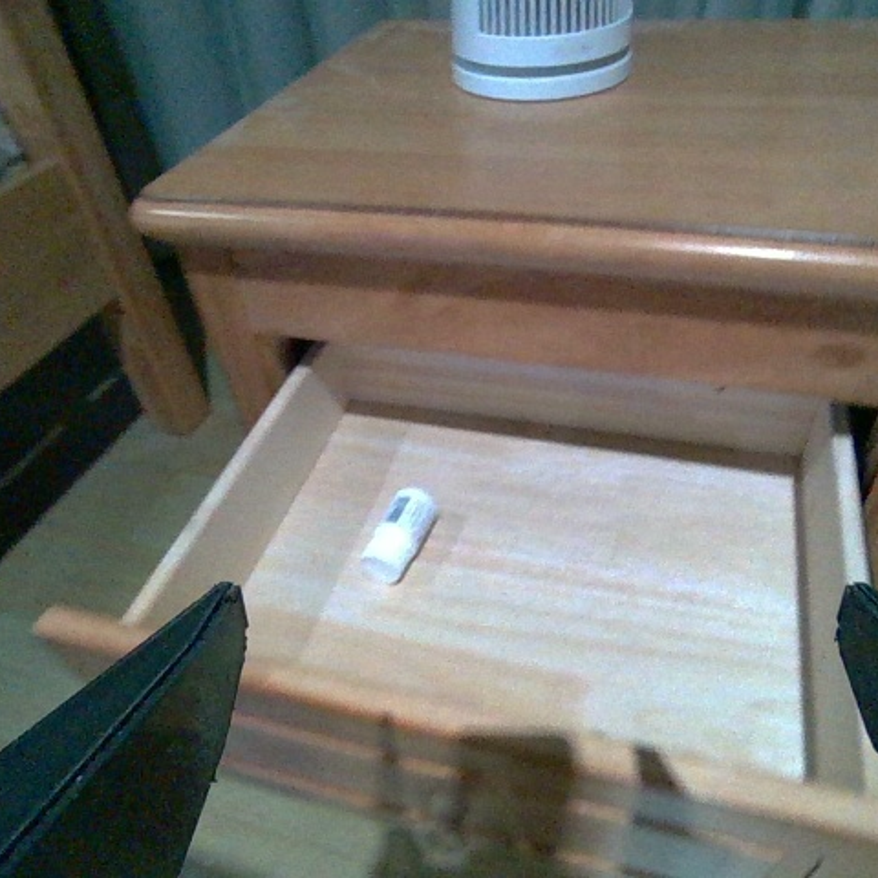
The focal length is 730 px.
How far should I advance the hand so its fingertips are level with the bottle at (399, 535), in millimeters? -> 283 millimeters
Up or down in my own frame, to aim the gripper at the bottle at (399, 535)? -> down
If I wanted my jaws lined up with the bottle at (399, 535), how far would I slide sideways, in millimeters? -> 57 millimeters to the left
